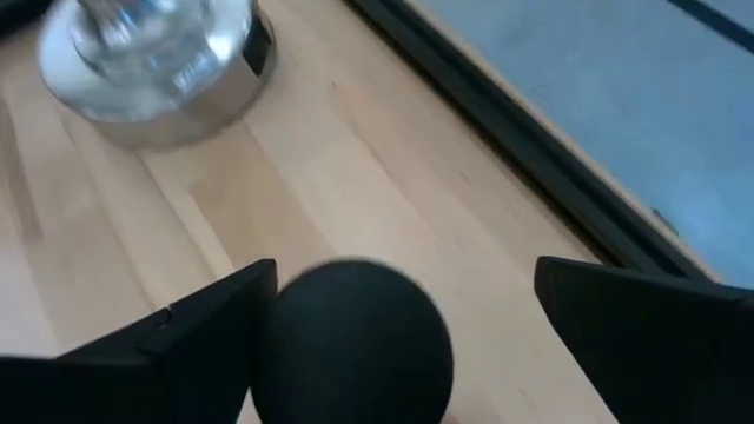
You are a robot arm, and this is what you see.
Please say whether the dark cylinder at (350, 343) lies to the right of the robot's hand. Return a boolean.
false

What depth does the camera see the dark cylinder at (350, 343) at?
8.3 cm from the camera.

